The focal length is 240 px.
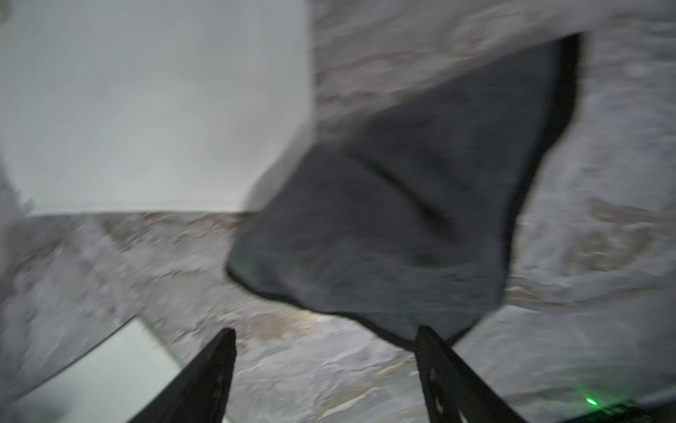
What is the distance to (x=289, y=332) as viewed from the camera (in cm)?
20.4

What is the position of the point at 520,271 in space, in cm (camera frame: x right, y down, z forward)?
(13.1, 4.0, 16.2)

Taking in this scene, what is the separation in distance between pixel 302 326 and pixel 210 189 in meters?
0.13

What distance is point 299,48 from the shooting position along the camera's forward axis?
14.5 cm

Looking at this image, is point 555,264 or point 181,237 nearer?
point 555,264

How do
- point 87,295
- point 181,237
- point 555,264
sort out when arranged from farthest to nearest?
point 87,295, point 181,237, point 555,264

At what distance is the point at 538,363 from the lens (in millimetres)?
179

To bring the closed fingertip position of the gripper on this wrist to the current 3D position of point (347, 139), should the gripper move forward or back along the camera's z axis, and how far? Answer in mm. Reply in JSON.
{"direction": "forward", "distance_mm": 59}

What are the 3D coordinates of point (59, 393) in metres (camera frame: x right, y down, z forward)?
(-0.311, 0.197, 0.271)

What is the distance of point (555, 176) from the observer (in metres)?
0.14

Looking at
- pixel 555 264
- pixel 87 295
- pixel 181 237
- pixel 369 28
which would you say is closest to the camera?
pixel 369 28

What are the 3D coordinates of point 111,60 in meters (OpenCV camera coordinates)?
(-0.152, -0.096, 0.164)

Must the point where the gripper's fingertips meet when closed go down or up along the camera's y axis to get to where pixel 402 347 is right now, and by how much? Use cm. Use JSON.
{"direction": "down", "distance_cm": 5.4}

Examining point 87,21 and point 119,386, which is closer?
point 87,21

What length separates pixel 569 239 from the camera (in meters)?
0.15

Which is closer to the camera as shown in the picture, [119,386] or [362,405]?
[362,405]

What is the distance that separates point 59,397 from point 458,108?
0.49 meters

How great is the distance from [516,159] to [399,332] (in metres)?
0.14

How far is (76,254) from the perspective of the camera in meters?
0.21

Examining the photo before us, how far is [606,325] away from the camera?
164 mm

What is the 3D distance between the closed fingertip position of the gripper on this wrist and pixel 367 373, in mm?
141

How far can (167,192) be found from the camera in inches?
7.26

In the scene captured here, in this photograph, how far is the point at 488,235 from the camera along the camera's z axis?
0.518ft

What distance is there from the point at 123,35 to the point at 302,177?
0.487 ft

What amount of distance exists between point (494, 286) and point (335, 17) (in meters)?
0.19

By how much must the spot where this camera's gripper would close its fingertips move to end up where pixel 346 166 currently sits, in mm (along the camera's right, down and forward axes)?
(10, -77, 63)

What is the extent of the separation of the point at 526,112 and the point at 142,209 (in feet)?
0.90
